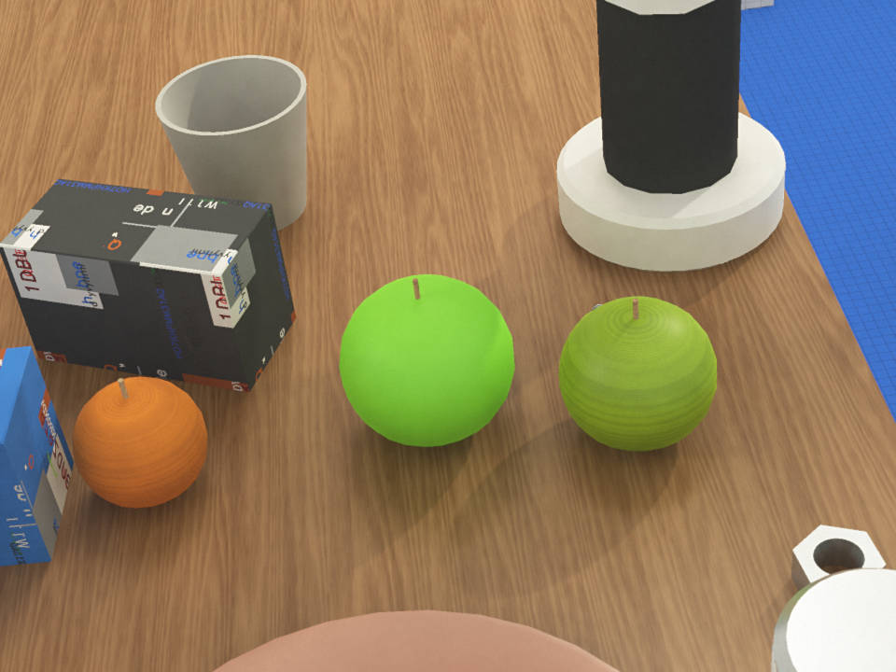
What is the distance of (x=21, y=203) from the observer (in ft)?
2.988

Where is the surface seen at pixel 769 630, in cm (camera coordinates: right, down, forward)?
(13.0, 11.9, 60.9)

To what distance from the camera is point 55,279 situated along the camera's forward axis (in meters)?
0.746

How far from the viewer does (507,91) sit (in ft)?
3.121

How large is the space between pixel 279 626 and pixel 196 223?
0.700 feet

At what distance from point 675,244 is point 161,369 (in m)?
0.272

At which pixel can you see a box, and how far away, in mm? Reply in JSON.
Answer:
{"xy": [151, 282], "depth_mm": 725}

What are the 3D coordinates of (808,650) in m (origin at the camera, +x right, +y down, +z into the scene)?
(0.108, 0.094, 0.451)

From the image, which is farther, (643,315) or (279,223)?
(279,223)

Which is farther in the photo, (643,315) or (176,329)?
(176,329)

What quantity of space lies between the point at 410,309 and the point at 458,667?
6.46 inches

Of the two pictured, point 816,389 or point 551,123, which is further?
point 551,123

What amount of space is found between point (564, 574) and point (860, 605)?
0.197 meters

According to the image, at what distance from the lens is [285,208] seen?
2.796 ft

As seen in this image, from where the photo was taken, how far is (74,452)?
68.0cm

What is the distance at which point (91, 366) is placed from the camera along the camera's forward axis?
0.782 meters

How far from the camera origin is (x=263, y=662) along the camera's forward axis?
604 mm

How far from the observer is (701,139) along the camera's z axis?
2.523 ft
